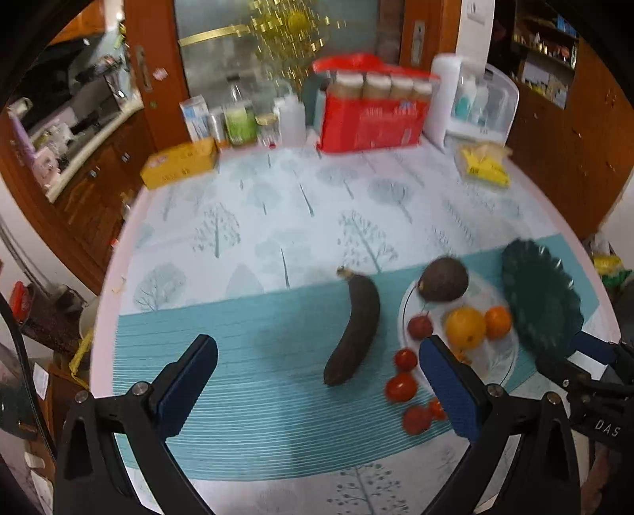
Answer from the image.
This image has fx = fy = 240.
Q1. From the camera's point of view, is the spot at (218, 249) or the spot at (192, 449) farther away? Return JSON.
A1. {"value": "spot at (218, 249)"}

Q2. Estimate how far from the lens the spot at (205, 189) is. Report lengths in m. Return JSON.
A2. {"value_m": 0.439}

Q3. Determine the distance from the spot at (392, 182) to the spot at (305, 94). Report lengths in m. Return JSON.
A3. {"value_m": 0.359}

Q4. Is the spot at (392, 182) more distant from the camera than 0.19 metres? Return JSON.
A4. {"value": true}

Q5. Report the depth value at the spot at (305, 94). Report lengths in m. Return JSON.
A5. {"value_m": 0.535}

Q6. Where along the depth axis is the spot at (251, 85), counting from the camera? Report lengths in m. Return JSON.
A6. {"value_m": 0.425}

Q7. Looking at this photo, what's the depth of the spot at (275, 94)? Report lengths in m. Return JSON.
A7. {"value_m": 0.458}

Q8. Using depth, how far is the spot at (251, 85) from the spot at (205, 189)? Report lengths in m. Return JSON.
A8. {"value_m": 0.270}

